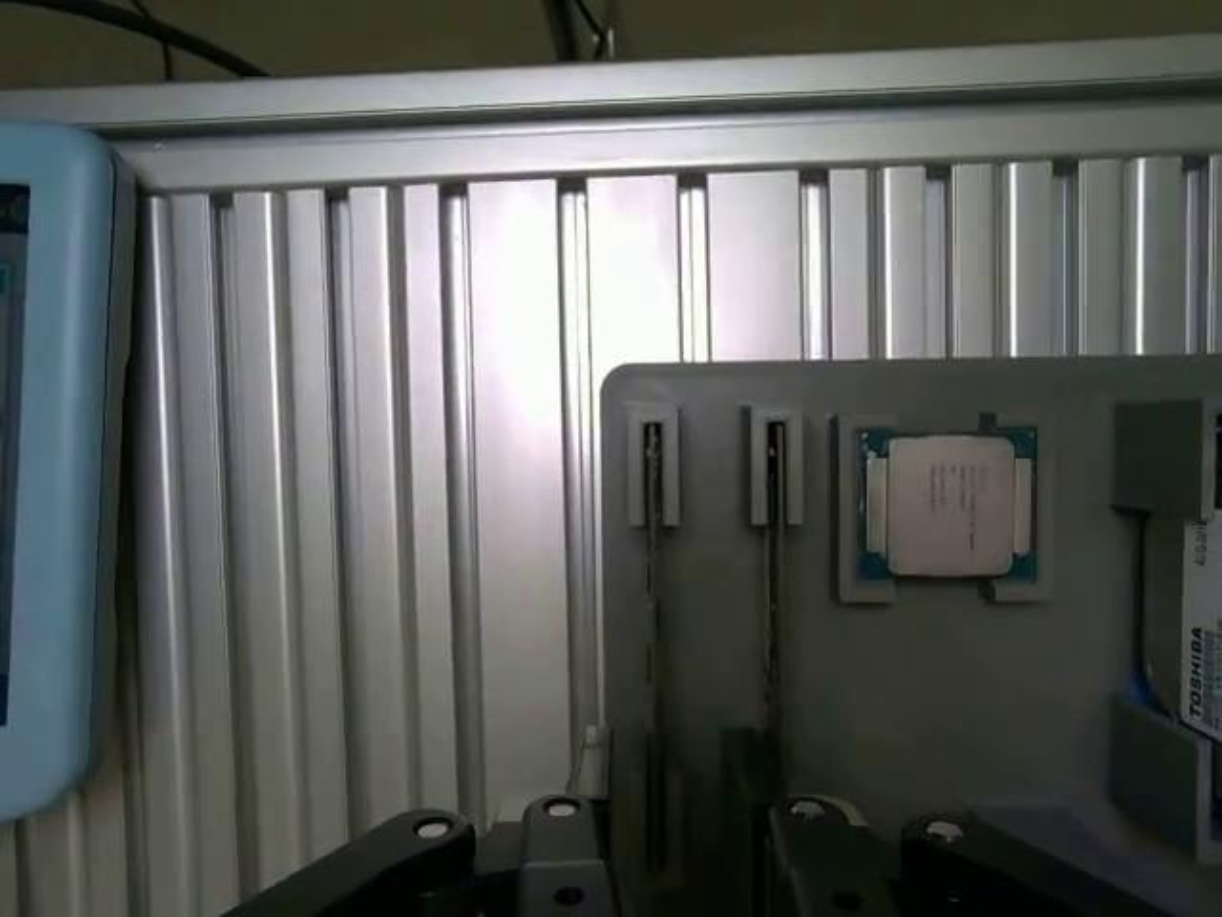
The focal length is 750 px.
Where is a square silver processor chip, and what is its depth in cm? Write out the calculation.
Location: (948, 482)
Endpoints: (949, 436), (949, 575)
Span in the image = 575 - 436 = 139 px
Physical span ≈ 4.2 cm
Distance from the camera = focal length * physical span / span in the image = 750 * 4.2 / 139 = 22.7 cm
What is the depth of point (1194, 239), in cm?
24.1
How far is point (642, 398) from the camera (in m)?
0.24
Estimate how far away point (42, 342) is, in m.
0.22
